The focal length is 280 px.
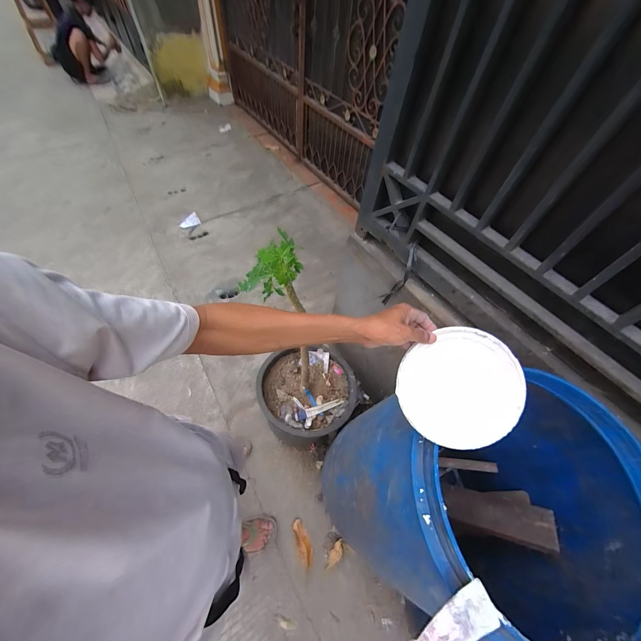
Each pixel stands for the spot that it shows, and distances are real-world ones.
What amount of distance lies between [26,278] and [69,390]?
8.6 centimetres

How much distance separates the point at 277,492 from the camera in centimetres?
119.6

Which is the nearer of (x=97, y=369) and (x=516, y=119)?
(x=97, y=369)

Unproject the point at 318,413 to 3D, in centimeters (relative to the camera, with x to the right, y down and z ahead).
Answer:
(-0.7, 38.1, 114.3)

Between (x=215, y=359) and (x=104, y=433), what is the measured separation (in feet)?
4.316

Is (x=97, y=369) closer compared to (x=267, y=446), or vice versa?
(x=97, y=369)

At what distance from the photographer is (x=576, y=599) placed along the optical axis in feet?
1.743

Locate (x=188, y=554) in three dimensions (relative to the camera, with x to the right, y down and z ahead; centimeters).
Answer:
(-13.7, 24.3, 28.9)

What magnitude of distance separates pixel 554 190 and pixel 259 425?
133.3 cm

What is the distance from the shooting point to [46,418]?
0.655 ft

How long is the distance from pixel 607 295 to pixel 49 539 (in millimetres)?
800

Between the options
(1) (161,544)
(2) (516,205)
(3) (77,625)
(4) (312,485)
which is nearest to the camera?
(3) (77,625)

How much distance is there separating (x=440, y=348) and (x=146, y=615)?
442mm

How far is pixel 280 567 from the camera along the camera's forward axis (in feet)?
3.475

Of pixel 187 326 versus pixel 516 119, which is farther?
pixel 516 119

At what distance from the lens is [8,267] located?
18.0cm

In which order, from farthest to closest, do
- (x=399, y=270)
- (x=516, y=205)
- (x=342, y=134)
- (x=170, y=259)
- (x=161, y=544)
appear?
(x=342, y=134) → (x=170, y=259) → (x=399, y=270) → (x=516, y=205) → (x=161, y=544)

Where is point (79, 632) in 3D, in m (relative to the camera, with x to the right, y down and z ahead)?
(-0.167, 0.216, 0.192)

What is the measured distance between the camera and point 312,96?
2190 millimetres

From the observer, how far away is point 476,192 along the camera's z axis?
2.105ft

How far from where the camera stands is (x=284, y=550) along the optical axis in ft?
3.588

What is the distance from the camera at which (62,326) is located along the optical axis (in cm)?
19.9

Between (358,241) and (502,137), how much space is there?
1.640 feet
